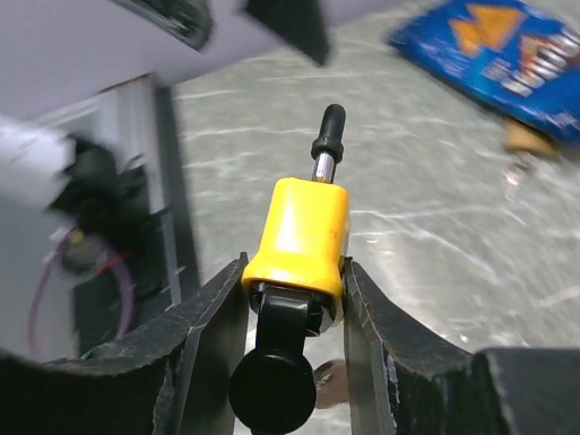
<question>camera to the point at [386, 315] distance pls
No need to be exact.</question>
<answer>10 centimeters</answer>
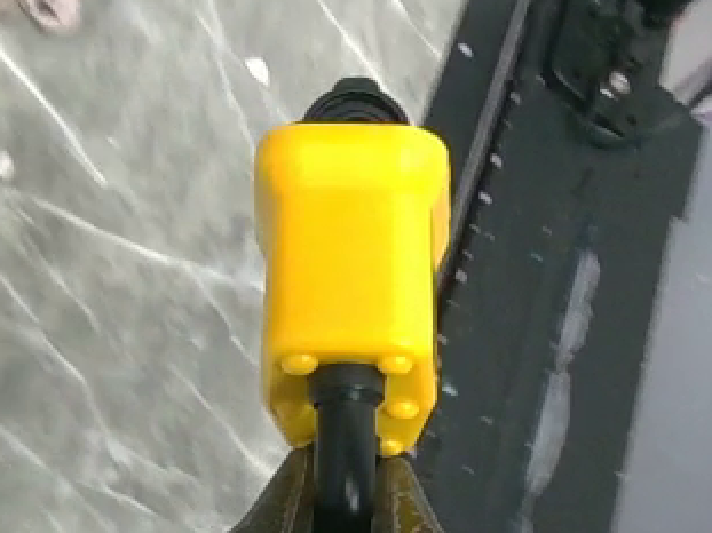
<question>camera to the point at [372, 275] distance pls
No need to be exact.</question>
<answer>12 centimeters</answer>
